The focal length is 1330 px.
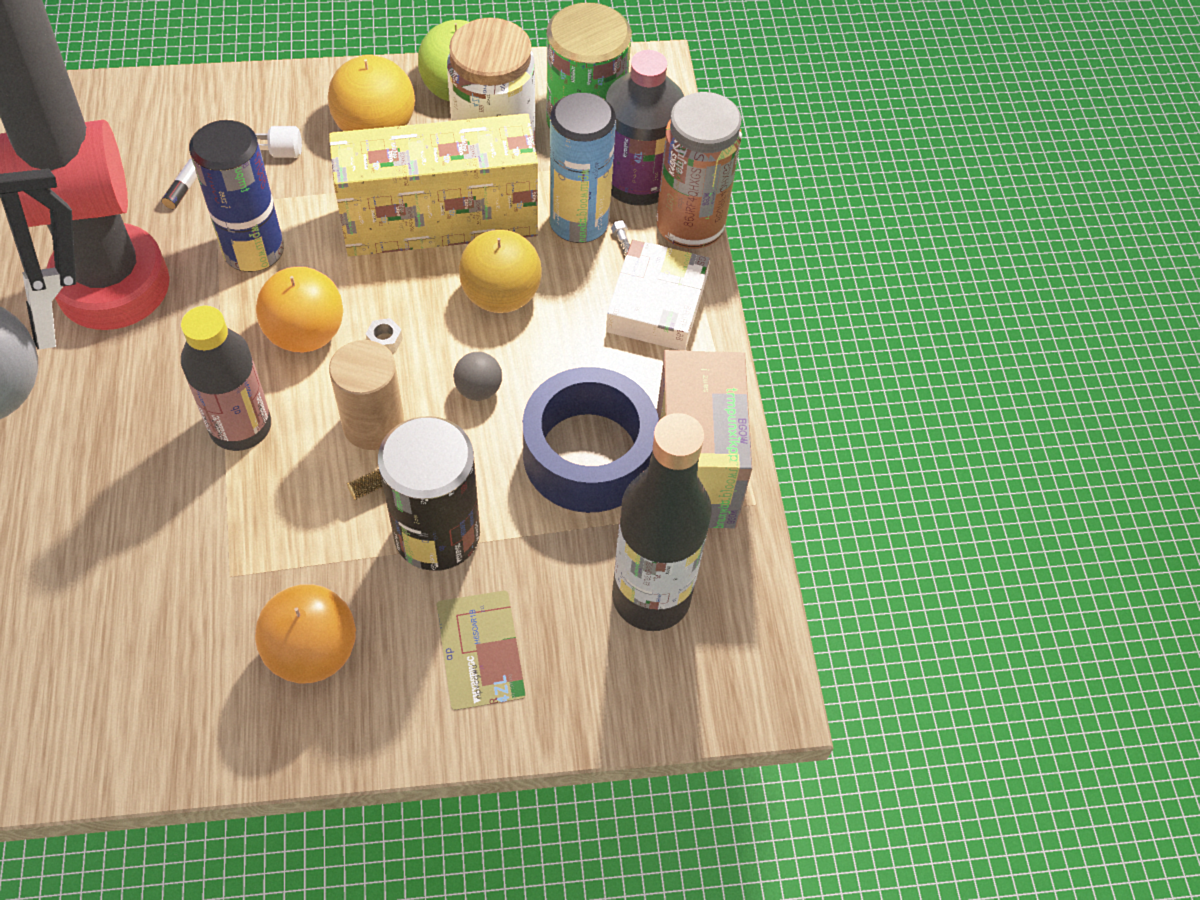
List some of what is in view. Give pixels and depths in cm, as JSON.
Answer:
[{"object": "bottle", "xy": [223, 380], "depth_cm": 96.8}]

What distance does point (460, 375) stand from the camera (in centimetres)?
105.5

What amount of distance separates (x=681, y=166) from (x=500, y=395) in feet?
0.782

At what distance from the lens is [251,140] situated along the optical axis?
1.039 metres

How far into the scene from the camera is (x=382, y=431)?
1.034 meters

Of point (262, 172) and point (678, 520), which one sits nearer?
point (678, 520)

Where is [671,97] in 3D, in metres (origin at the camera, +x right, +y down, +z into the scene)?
(0.060, -0.296, 1.114)

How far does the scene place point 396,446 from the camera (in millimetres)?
916

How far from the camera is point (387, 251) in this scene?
3.789 ft

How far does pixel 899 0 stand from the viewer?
240.2 centimetres

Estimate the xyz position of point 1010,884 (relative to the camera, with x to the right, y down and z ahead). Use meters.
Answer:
(0.495, 0.524, 1.602)

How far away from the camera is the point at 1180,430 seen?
1948mm

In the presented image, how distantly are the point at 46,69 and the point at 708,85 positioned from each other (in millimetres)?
1511

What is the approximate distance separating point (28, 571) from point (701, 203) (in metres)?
0.605

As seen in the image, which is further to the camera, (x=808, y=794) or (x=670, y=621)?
(x=808, y=794)

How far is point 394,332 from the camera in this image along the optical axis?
1.097 metres

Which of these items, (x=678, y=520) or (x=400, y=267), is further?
(x=400, y=267)

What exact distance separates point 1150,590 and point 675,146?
1100 millimetres
